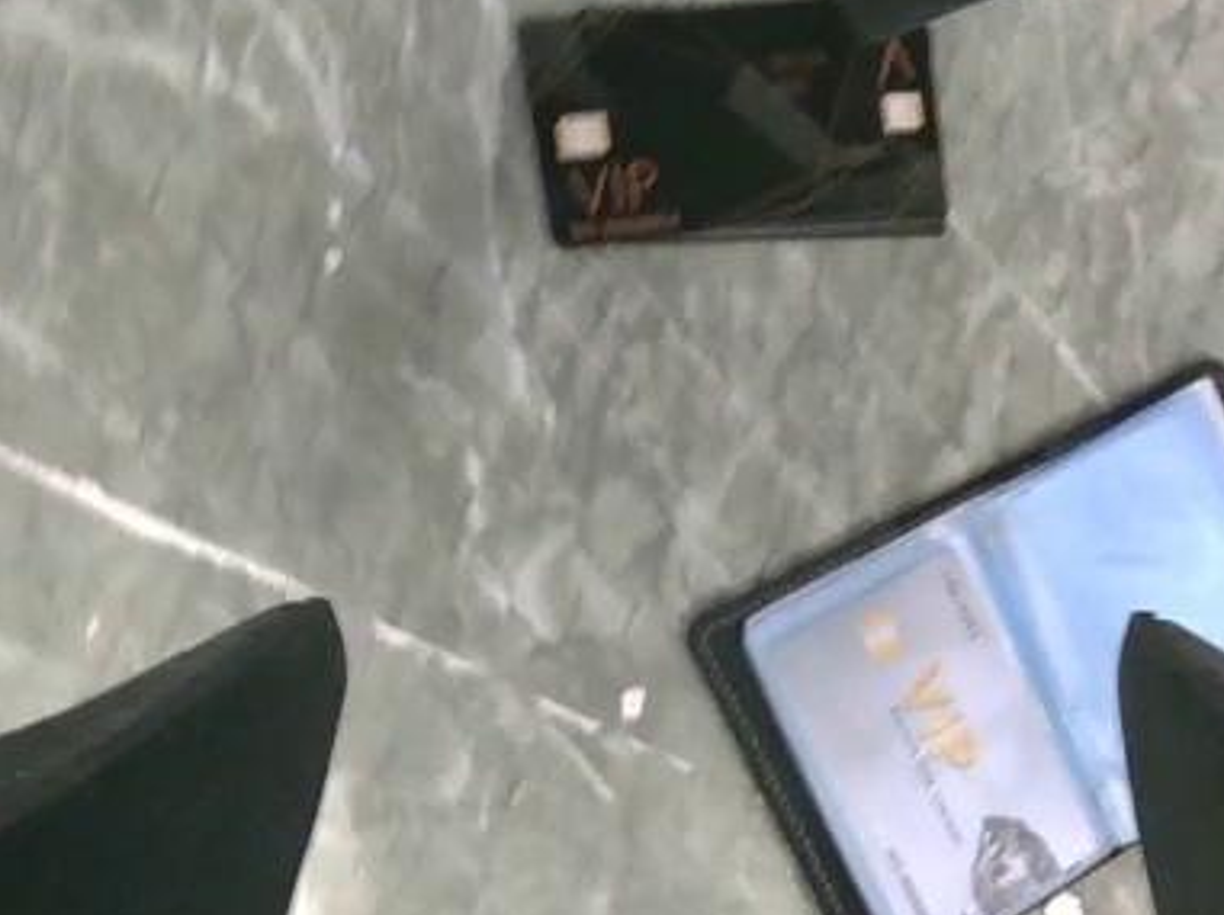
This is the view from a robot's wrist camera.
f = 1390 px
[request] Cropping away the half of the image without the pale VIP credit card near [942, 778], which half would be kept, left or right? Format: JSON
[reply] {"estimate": "right"}
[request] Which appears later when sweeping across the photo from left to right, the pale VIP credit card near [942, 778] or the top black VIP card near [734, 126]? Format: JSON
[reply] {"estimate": "the pale VIP credit card"}
